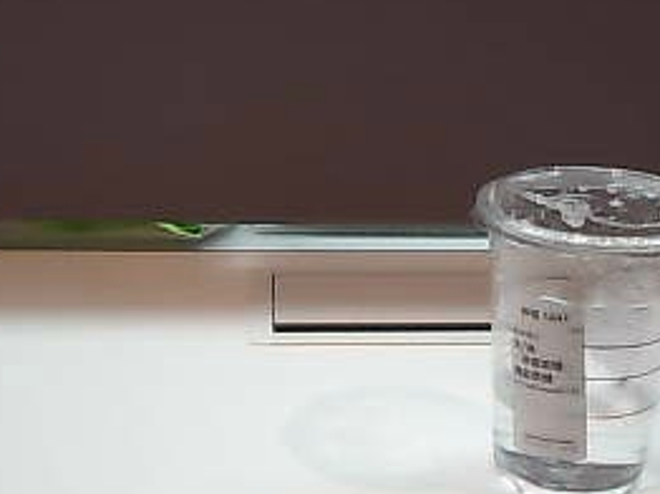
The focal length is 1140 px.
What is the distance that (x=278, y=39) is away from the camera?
2.307 ft

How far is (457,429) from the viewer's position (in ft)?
1.710

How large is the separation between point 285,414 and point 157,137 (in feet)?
0.833

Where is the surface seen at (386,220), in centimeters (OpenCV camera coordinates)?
(3.7, -1.7, 74.7)

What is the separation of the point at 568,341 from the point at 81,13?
0.391 metres

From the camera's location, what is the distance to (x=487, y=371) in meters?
0.579

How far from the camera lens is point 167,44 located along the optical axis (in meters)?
0.702

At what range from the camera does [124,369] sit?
574mm

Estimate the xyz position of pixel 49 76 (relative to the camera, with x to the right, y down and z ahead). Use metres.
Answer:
(-0.167, -0.100, 0.707)

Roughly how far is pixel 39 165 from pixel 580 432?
414 millimetres

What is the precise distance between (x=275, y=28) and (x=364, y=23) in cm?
5.3

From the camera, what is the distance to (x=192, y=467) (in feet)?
1.588

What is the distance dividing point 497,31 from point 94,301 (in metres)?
0.289

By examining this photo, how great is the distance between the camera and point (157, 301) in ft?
2.168

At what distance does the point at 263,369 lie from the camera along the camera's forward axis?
0.578m

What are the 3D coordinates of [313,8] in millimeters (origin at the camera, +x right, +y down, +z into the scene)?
(-9, -140, 697)

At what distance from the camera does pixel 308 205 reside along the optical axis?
2.435 ft
